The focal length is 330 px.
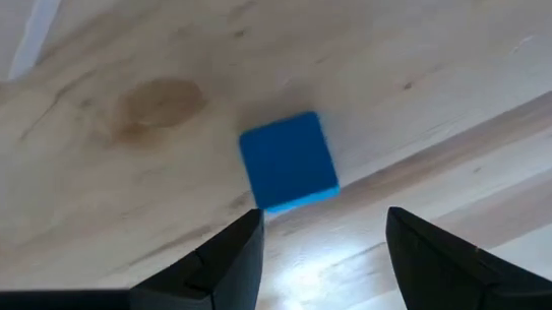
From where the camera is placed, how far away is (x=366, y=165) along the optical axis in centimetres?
13.2

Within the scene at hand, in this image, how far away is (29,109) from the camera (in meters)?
0.106

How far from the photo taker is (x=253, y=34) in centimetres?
10.1

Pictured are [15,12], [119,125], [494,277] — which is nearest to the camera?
[494,277]

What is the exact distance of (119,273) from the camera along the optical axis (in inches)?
5.96

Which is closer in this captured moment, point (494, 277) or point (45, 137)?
point (494, 277)

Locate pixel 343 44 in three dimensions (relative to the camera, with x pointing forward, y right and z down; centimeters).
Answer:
(10.5, 2.2, -3.5)

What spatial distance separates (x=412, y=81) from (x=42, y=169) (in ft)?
0.435

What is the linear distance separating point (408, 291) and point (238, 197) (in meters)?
0.073

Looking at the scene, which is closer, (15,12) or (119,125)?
(15,12)

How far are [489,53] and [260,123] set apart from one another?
0.275ft

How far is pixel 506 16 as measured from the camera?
0.344ft

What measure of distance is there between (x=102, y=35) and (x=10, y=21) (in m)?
0.022

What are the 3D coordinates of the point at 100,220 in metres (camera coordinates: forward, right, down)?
(0.133, -0.069, 0.026)

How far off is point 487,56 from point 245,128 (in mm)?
89

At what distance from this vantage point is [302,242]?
15.3cm

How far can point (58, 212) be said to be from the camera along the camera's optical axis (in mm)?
129

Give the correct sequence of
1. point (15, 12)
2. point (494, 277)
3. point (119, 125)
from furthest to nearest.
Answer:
point (119, 125) > point (15, 12) > point (494, 277)

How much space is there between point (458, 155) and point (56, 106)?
149 mm

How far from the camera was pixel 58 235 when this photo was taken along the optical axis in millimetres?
135

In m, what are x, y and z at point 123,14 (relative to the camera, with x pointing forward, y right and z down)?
(0.095, -0.042, -0.039)

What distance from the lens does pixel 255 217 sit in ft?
0.325
